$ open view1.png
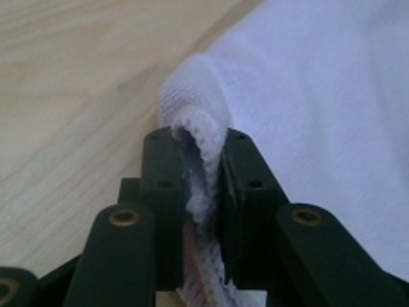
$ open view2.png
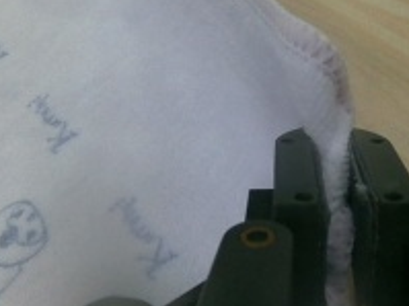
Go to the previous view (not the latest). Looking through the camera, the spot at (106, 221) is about 6.9 centimeters away.
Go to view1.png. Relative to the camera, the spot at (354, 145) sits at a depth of 18.3 centimeters.
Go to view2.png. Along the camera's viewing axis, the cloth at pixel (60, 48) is 17.9 centimeters out.
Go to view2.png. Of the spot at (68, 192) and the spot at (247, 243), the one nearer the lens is the spot at (247, 243).
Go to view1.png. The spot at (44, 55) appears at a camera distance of 12.7 centimeters.
